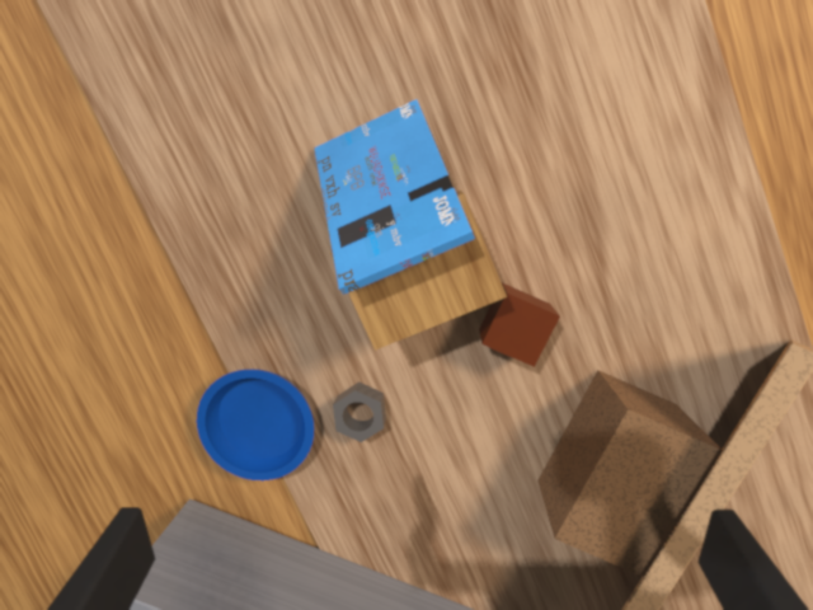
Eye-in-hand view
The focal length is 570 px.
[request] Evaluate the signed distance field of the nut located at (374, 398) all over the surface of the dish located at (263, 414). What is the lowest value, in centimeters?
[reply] approx. 1.2 cm
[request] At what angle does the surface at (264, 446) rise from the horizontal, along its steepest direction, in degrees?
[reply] approx. 0°
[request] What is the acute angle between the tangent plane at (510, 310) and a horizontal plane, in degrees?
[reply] approx. 0°
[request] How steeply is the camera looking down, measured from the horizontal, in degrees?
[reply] approx. 77°
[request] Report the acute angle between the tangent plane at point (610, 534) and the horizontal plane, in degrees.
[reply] approx. 0°
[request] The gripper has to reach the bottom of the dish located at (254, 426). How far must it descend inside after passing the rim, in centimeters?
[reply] approx. 0.9 cm
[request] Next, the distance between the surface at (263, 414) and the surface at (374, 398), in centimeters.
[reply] approx. 6.6 cm
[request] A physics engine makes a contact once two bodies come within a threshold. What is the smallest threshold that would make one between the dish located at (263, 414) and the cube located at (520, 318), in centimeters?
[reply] approx. 9.9 cm
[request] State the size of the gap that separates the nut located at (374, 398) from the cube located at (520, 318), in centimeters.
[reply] approx. 6.3 cm
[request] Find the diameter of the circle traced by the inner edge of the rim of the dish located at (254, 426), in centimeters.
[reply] approx. 5.5 cm
